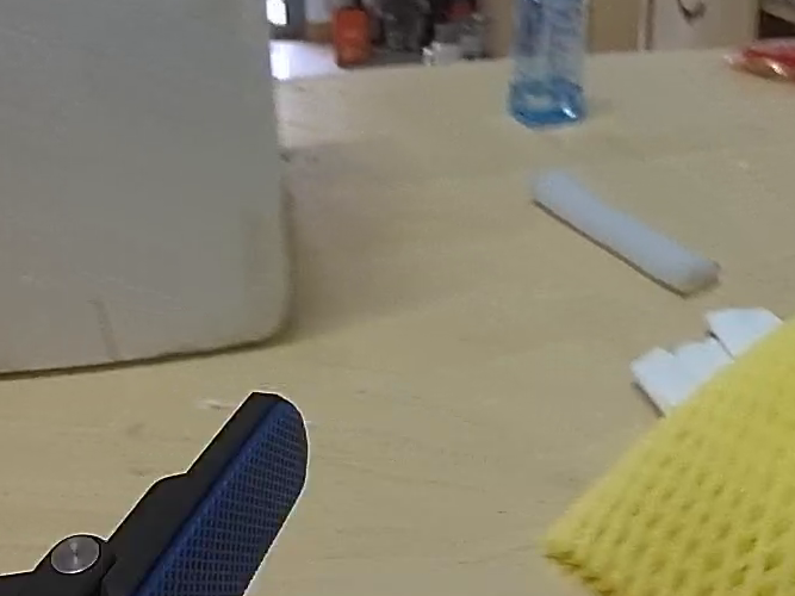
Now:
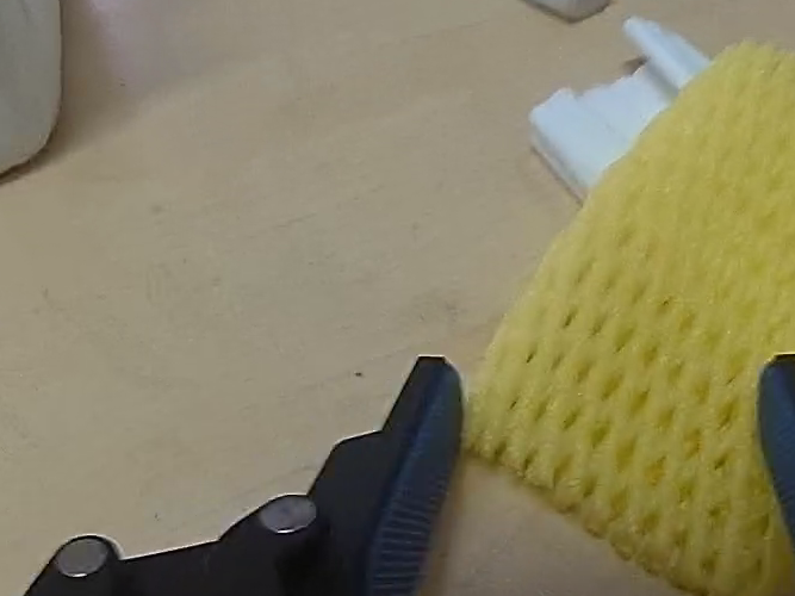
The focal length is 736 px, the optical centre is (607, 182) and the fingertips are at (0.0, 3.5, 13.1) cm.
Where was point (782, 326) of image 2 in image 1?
[794, 496]
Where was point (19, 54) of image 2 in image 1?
[268, 262]
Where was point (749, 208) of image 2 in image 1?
[783, 419]
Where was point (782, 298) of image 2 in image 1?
out of view
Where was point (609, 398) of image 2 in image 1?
[663, 535]
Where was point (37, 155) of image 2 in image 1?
[268, 338]
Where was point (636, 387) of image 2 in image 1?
[683, 530]
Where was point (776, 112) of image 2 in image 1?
out of view
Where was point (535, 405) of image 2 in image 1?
[614, 536]
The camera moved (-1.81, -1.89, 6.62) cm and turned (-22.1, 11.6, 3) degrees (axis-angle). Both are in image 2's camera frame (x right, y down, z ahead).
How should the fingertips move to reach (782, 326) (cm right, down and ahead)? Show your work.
In image 1: (794, 496)
Lens distortion: too large to triangulate
Depth ~ 12.9 cm
Right of the camera ~ 3.2 cm
Down from the camera ~ 2.6 cm
Offset = (right, down, depth) - fingertips = (3.2, 2.6, 12.9) - (0.0, 3.5, 13.1) = (3.2, -0.9, -0.2) cm
Would closing now pinch that exact spot? maybe
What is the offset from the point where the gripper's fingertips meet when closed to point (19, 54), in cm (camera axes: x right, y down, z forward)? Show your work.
In image 1: (268, 262)
Lens distortion: too large to triangulate
Depth ~ 13.7 cm
Right of the camera ~ -14.6 cm
Down from the camera ~ -3.2 cm
Offset = (right, down, depth) - fingertips = (-14.6, -3.2, 13.7) - (0.0, 3.5, 13.1) = (-14.6, -6.7, 0.6) cm
Would closing now pinch that exact spot? no
